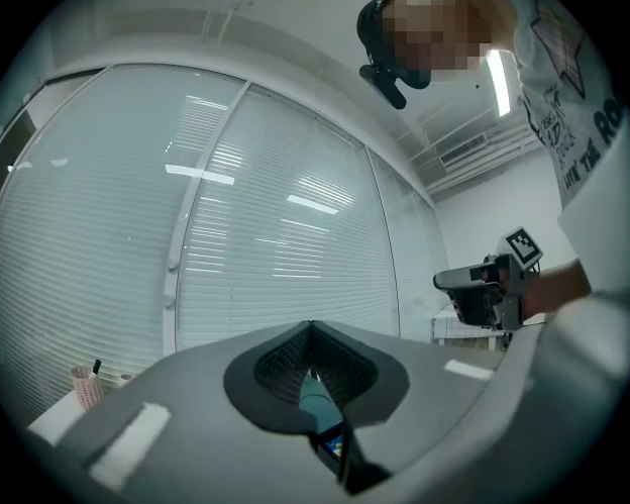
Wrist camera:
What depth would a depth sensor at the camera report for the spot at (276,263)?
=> Maybe 20.6 inches.
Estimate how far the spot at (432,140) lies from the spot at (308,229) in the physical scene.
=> That's roughly 136.0 inches.
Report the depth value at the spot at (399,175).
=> It's 63.0 inches away.
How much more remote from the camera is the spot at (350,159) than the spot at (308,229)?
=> Roughly 14.5 inches farther from the camera.
